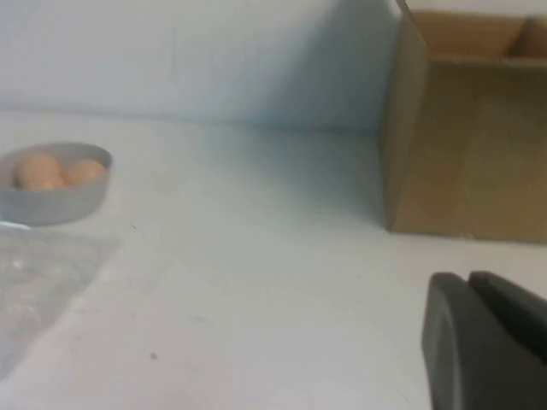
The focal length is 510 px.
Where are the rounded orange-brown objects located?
The rounded orange-brown objects are in the grey bowl.
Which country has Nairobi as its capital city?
Nairobi is the capital city of Kenya.
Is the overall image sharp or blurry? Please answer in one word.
Blurry
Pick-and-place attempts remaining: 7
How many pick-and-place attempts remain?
There are 7 pick-and-place attempts remaining.
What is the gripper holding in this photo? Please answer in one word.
Nothing
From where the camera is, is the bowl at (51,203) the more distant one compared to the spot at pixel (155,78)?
No.
